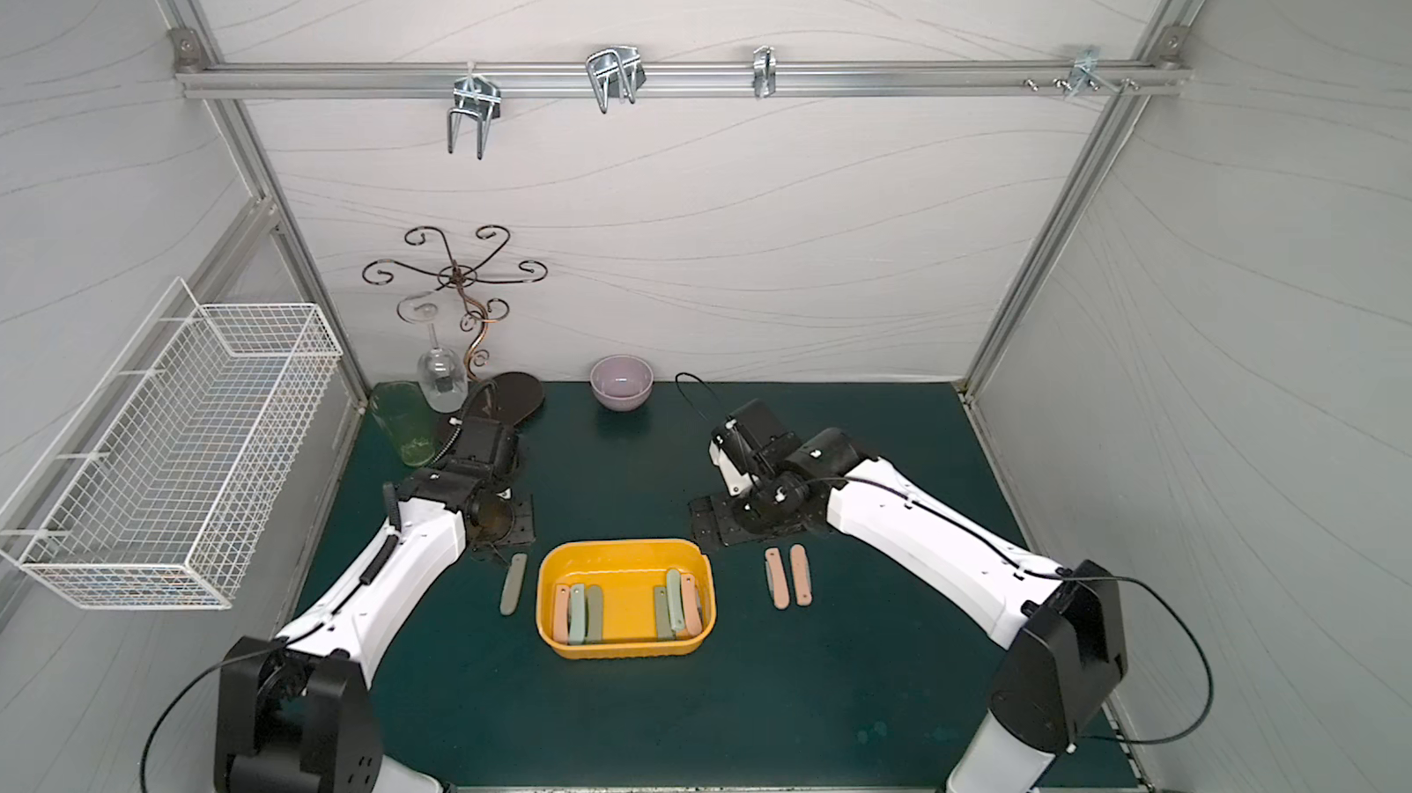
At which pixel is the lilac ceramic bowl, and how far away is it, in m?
(618, 384), 1.207 m
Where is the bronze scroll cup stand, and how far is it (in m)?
(499, 400), 1.194 m
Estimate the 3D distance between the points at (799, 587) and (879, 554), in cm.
40.8
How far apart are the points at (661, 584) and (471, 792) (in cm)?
36.8
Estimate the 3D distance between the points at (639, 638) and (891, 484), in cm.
47.8
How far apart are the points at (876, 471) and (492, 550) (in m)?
0.440
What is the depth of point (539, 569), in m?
0.918
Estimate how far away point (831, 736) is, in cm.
83.6
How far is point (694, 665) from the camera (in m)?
0.895
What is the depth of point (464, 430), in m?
0.696
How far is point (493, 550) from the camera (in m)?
0.761
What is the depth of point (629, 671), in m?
0.895
